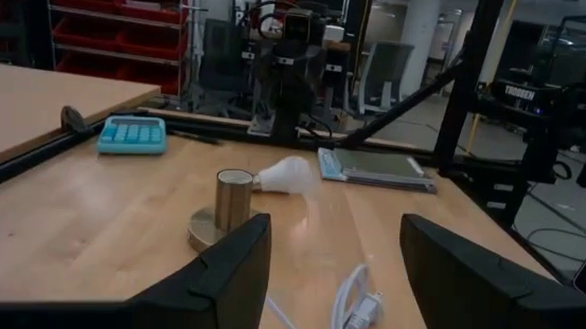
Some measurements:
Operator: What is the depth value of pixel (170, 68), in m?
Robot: 2.853 m
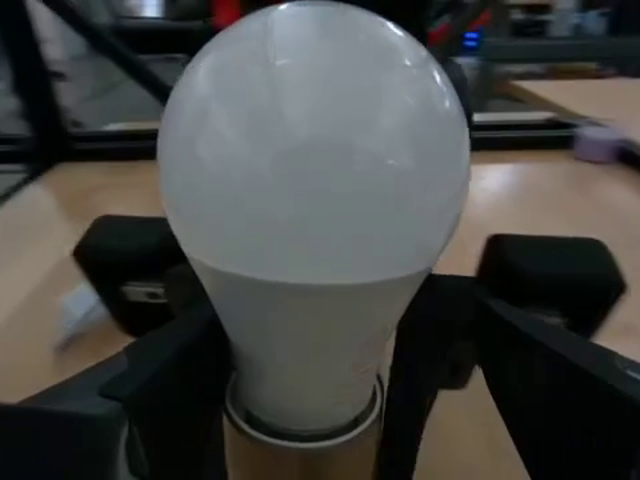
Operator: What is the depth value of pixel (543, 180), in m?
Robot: 0.499 m
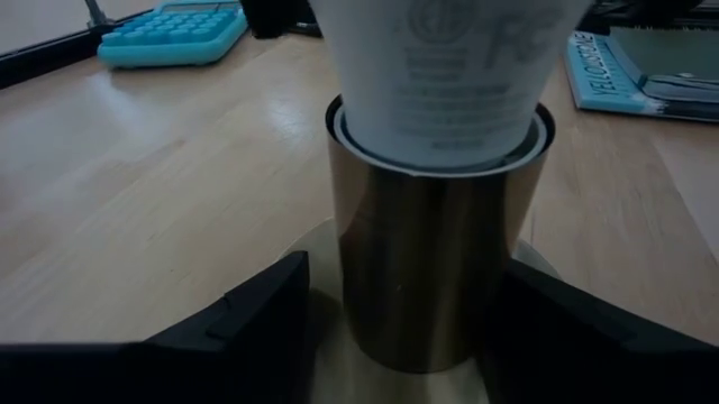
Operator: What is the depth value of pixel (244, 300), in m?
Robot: 0.073 m
